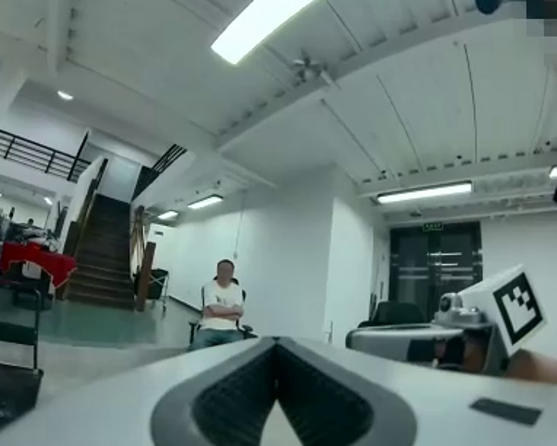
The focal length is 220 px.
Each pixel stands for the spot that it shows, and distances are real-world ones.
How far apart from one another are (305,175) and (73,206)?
3865 millimetres

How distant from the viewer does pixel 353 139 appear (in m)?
2.359

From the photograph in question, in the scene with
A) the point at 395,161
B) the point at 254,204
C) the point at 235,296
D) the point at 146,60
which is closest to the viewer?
the point at 146,60

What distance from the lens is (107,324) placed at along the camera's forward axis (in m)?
2.269

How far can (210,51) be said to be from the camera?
4.880 feet

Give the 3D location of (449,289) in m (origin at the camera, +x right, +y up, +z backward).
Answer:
(3.326, -1.264, -3.528)

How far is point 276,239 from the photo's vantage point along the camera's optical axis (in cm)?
325.7

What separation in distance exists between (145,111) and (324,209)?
241.9 centimetres

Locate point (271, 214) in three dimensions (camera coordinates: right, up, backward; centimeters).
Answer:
(-10.5, 12.8, -346.9)

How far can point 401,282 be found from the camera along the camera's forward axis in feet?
13.788

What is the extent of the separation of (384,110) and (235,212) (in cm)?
311.2

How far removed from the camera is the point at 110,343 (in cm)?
176.1

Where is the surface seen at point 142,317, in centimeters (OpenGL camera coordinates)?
(-223.8, -153.5, -308.3)

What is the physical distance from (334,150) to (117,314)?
399.2 centimetres

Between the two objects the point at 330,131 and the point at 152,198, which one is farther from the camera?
the point at 152,198

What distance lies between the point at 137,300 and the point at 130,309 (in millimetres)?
206

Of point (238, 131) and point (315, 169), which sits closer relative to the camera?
point (238, 131)

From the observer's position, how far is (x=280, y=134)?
249.3cm

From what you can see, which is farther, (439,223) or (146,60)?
(439,223)

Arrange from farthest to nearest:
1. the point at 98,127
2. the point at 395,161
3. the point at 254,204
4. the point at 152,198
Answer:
the point at 98,127
the point at 152,198
the point at 254,204
the point at 395,161

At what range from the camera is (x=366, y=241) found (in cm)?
344.9

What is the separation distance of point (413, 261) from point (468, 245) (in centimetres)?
116.5

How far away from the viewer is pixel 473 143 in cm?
194.7
